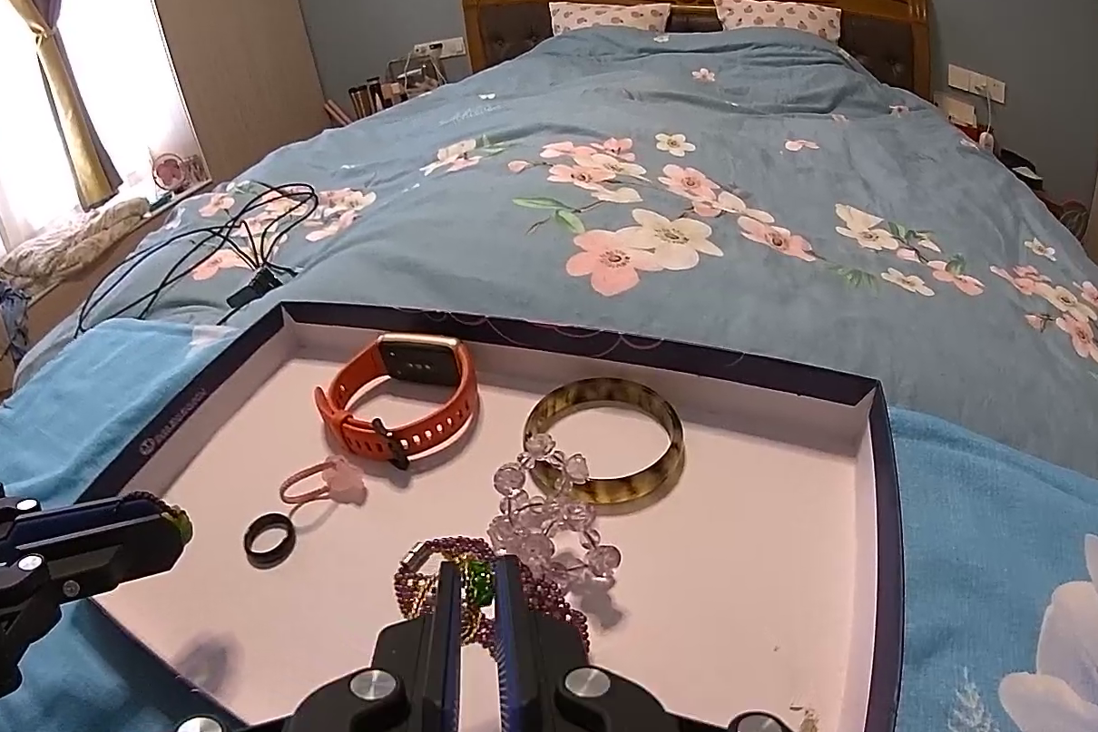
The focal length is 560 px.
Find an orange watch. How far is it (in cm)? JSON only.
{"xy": [397, 356], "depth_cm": 25.2}
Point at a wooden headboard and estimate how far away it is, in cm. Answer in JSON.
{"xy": [507, 7], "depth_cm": 167.8}
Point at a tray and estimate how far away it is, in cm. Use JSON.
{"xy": [759, 580], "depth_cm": 15.9}
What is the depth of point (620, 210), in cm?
47.7
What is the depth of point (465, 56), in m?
1.99
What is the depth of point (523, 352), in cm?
23.9
